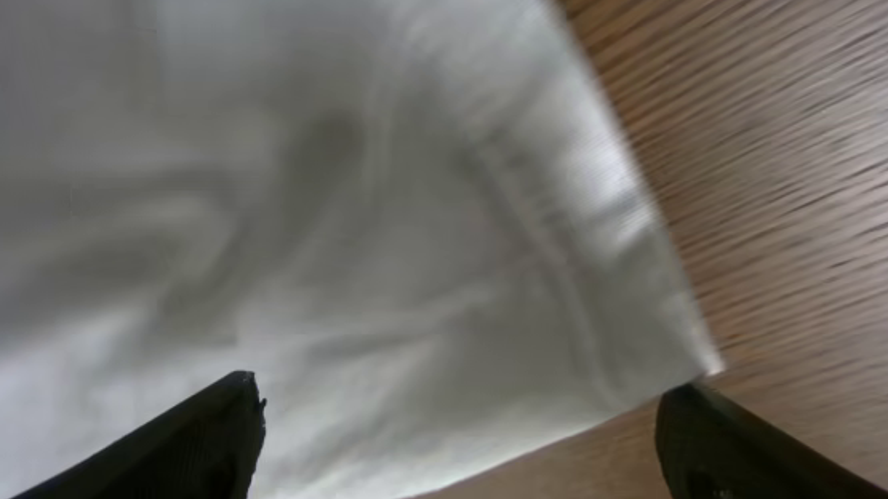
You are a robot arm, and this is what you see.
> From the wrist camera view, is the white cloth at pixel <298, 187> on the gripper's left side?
yes
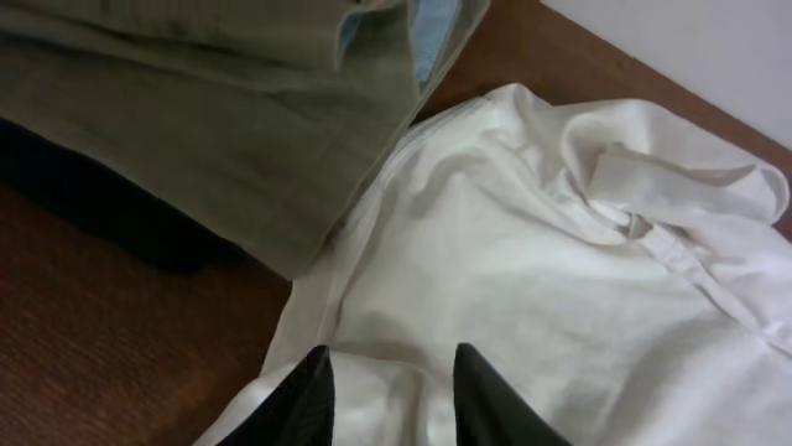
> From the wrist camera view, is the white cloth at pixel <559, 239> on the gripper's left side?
no
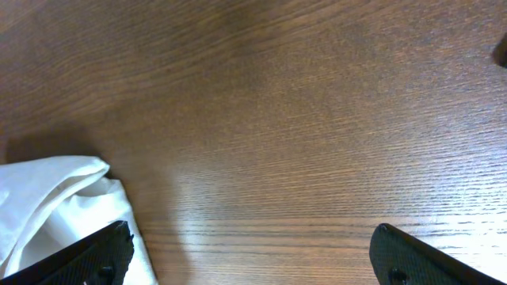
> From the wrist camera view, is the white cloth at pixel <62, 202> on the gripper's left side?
yes
